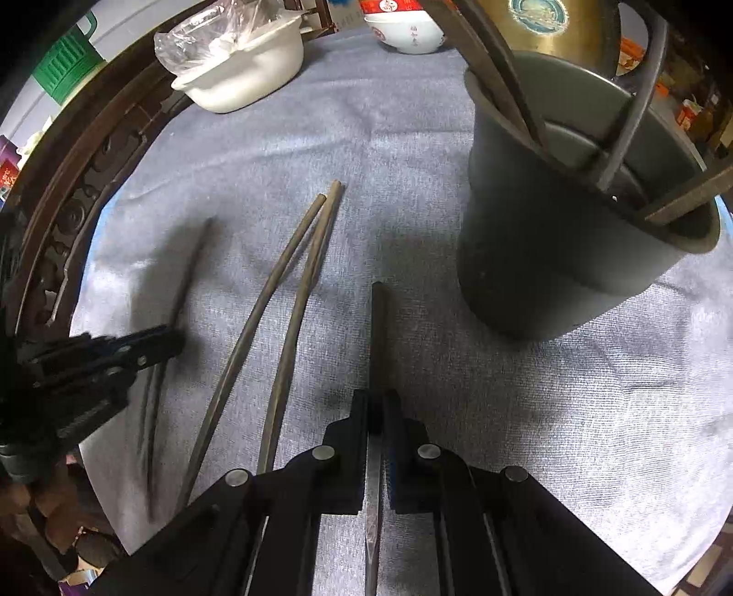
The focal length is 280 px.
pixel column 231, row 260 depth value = 17 centimetres
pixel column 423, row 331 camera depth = 13 centimetres
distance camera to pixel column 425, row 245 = 14 centimetres
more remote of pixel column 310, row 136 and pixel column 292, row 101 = pixel column 292, row 101
